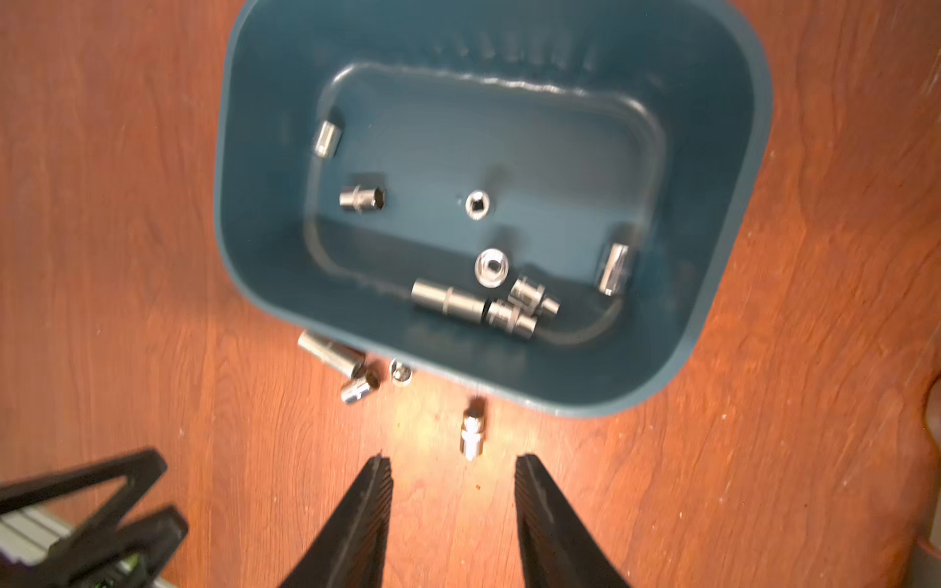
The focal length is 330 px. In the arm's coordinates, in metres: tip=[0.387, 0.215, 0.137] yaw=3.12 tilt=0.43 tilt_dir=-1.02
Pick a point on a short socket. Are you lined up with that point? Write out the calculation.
Short socket: pixel (474, 427)
Where the gripper would land: (492, 391)
Offset right in the picture ~ -0.019 m
Offset up in the picture ~ -0.045 m
Picture right, in the arm's axes = (cos(yaw), sin(yaw)) = (cos(3.12), sin(3.12)) = (-1.000, 0.022)
Picture up, in the arm's axes = (-sin(yaw), cos(yaw)) = (-0.022, -1.000)
Move = offset right * picture right + offset up * picture up = -0.019 * (-1.000, 0.022) + (-0.045) * (-0.022, -1.000) = (0.020, 0.045) m
Target = tip + move = (0.387, 0.215) + (0.020, 0.045) = (0.407, 0.260) m
Distance to move = sqrt(0.020**2 + 0.045**2) = 0.049 m
Lined up (within 0.02 m)? 0.049 >= 0.02, so no
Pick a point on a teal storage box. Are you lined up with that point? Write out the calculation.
Teal storage box: pixel (224, 204)
Where the gripper would land: (492, 391)
Offset right in the picture ~ -0.153 m
Offset up in the picture ~ 0.085 m
Picture right, in the arm's axes = (cos(yaw), sin(yaw)) = (cos(3.12), sin(3.12)) = (-1.000, 0.022)
Picture up, in the arm's axes = (-sin(yaw), cos(yaw)) = (-0.022, -1.000)
Move = offset right * picture right + offset up * picture up = -0.153 * (-1.000, 0.022) + 0.085 * (-0.022, -1.000) = (0.151, -0.088) m
Target = tip + move = (0.387, 0.215) + (0.151, -0.088) = (0.538, 0.127) m
Distance to move = sqrt(0.151**2 + (-0.088)**2) = 0.175 m
Lined up (within 0.02 m)? 0.175 >= 0.02, so no
